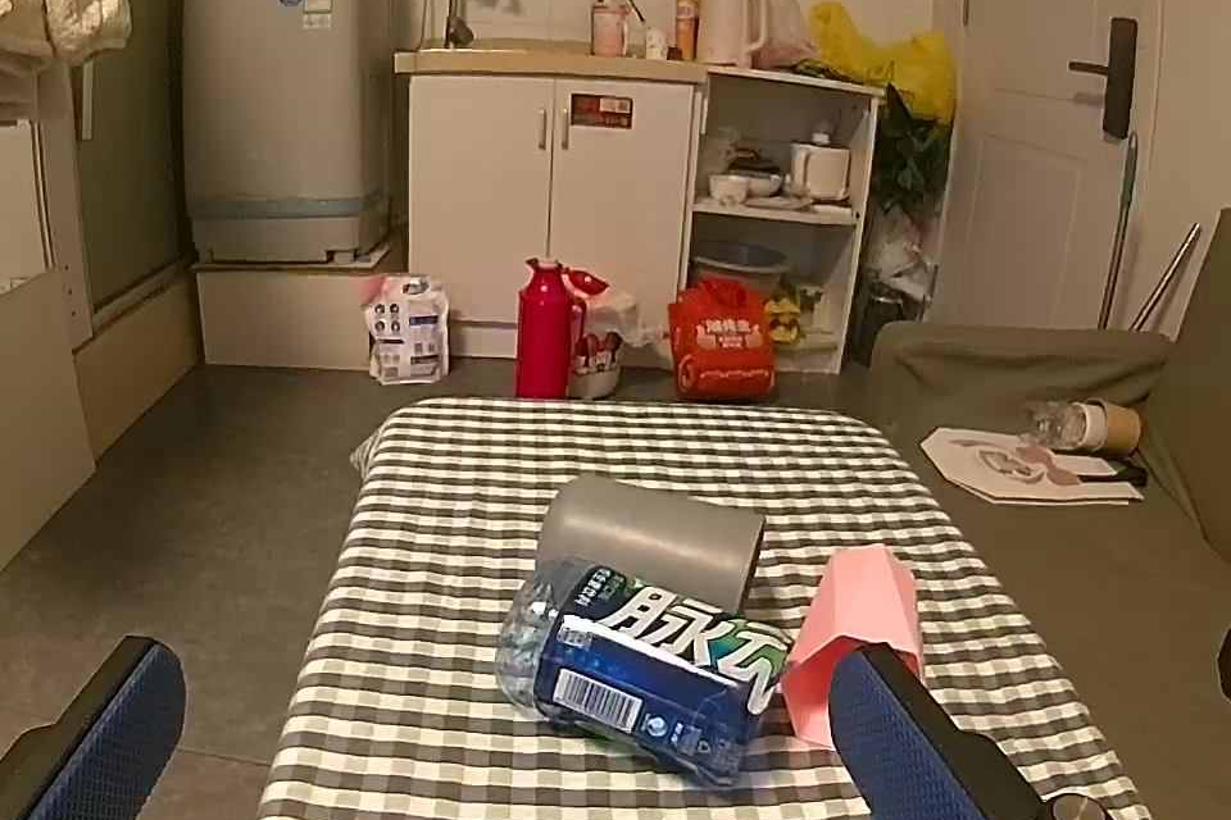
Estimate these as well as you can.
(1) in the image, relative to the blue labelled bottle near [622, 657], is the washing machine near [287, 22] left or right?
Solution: Left.
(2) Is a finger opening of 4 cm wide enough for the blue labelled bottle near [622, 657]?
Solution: No.
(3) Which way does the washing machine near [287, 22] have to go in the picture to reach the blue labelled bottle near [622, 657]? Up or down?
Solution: Down.
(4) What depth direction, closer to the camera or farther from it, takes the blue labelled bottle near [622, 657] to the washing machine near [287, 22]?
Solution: Farther.
